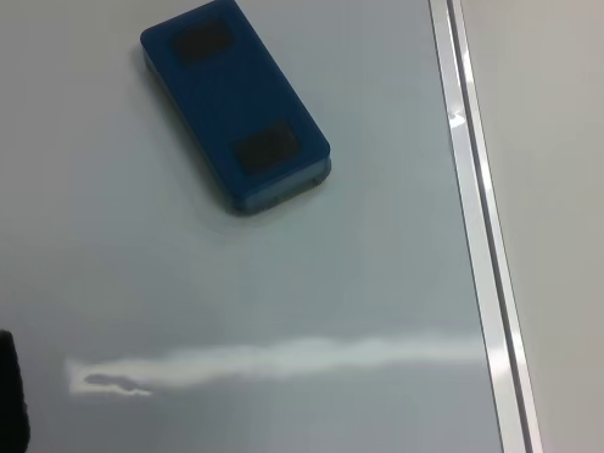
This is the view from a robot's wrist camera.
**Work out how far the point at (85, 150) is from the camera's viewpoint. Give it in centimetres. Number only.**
38.3

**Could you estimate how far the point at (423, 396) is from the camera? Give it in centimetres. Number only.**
33.5

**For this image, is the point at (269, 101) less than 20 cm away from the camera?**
no

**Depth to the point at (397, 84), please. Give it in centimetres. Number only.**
40.6

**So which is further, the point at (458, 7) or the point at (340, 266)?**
point at (458, 7)

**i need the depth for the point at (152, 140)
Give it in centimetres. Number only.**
38.8

